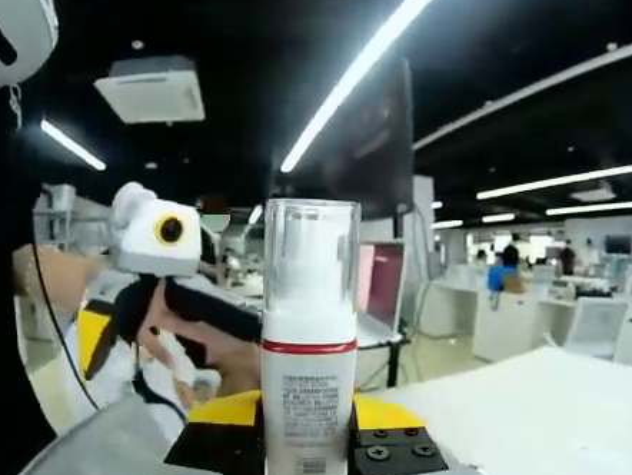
The range from the camera to the point at (351, 22) is 2.0 m.
Measured from the camera, the farther of the point at (466, 32) and the point at (182, 305) is the point at (466, 32).
The point at (469, 338) has a depth from the camera of 3.4 m.
The depth of the point at (139, 116) is 2.7 m.
The point at (210, 149) lies at roughly 4.4 m from the camera.
The point at (522, 338) and the point at (351, 22) sit about 3.1 m from each other.
The scene depth at the point at (522, 338) is 2.1 m.
The vector from the point at (139, 116) to the point at (466, 32) has a length of 3.3 m.
